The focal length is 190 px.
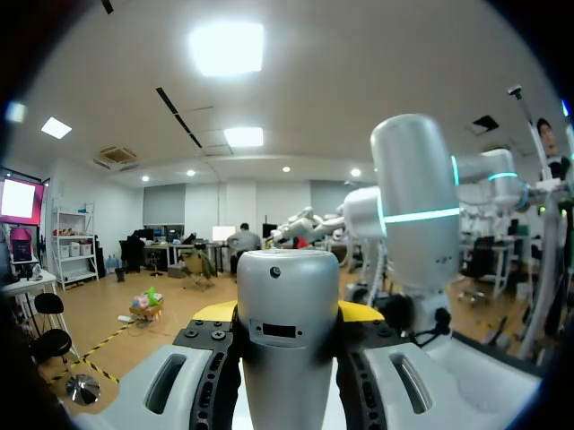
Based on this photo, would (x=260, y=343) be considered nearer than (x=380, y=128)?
Yes

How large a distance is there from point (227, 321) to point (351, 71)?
2165mm

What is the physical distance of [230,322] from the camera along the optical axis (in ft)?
0.254

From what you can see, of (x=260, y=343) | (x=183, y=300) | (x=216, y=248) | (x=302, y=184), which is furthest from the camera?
(x=302, y=184)

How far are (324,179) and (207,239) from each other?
3.368m

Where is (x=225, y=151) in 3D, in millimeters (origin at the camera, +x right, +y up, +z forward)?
(-1306, 1386, 3416)

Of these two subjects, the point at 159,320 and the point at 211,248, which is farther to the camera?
the point at 211,248

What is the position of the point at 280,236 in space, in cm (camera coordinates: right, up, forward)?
(-9.5, -11.6, 156.2)

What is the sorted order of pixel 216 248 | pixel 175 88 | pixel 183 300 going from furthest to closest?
pixel 216 248 → pixel 183 300 → pixel 175 88

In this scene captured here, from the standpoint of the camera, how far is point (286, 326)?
0.228 feet

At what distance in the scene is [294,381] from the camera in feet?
0.214

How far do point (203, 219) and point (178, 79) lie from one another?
3.661 metres

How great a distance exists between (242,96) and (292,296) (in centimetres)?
240.6

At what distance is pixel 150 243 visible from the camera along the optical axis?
4.094 metres

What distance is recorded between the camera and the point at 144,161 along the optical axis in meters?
3.085

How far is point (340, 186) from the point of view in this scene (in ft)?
15.732

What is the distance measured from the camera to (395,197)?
17.3 cm

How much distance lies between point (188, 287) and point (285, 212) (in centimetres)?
285.8

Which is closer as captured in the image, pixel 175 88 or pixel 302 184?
pixel 175 88

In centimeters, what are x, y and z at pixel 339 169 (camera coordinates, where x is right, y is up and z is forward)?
(116.2, 127.5, 441.9)

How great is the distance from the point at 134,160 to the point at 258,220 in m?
3.387

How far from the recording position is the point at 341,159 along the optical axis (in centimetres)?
394.0

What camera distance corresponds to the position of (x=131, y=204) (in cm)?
397.2
